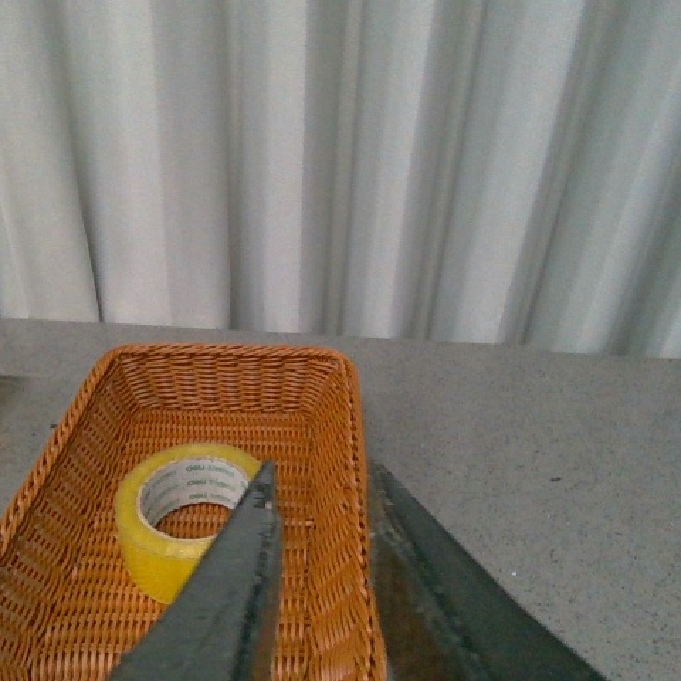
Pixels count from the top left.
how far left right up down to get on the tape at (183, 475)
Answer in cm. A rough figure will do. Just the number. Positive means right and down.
[-7, 23]

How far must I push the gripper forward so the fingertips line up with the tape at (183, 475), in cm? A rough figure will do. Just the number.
24

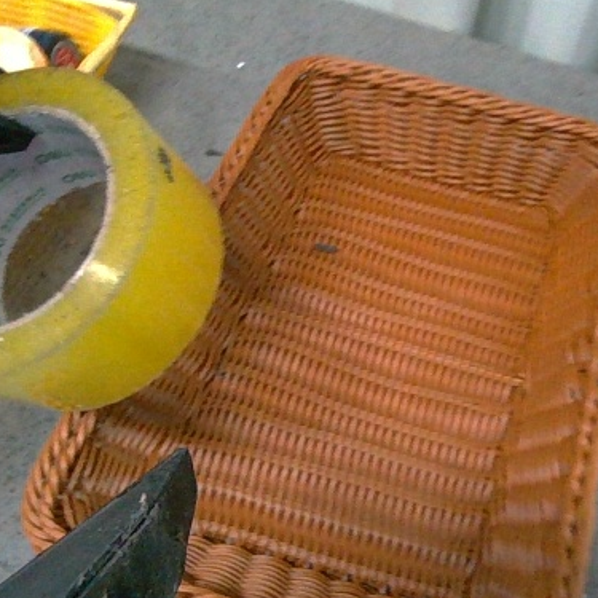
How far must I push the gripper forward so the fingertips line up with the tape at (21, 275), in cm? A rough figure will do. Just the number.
16

